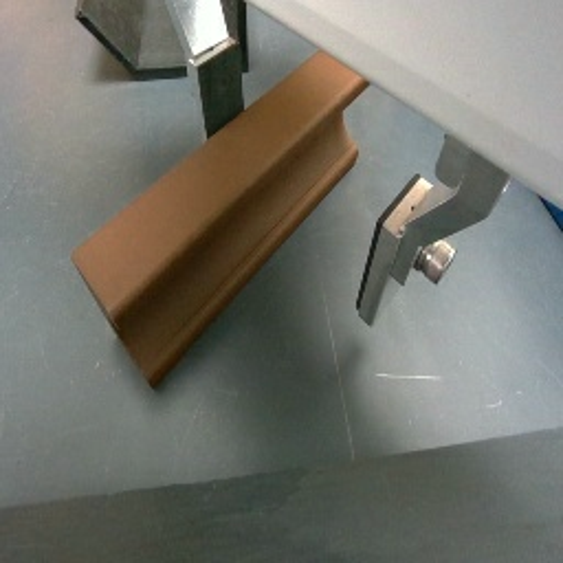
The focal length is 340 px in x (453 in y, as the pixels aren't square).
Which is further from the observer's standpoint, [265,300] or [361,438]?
[265,300]

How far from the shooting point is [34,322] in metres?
0.159

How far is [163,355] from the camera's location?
0.145m

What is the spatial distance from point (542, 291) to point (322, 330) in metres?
0.116

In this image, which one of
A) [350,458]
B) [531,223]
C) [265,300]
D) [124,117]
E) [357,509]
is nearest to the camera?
[357,509]

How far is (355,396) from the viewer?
5.83 inches

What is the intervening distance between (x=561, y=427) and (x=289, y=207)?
0.140 metres

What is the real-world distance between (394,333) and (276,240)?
66 millimetres

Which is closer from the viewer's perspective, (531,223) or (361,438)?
(361,438)

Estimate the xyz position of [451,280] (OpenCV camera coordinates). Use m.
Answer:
(0.091, 0.000, 0.175)

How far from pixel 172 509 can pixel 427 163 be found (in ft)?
0.644

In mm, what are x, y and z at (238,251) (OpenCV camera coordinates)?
(-17, -10, 160)

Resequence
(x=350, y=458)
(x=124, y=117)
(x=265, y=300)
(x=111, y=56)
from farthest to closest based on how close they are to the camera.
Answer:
(x=111, y=56) > (x=124, y=117) > (x=265, y=300) > (x=350, y=458)

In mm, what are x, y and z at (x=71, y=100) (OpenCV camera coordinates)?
(-137, -92, 229)

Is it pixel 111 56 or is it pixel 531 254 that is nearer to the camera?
pixel 531 254

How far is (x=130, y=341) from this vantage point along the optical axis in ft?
0.438

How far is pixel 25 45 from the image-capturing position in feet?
0.837

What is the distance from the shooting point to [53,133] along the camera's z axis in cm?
21.5

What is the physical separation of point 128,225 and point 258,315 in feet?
0.217

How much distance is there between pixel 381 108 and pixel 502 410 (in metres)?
0.158

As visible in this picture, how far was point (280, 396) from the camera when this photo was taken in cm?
14.8

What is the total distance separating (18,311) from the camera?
162 millimetres

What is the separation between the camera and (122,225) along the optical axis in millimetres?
124
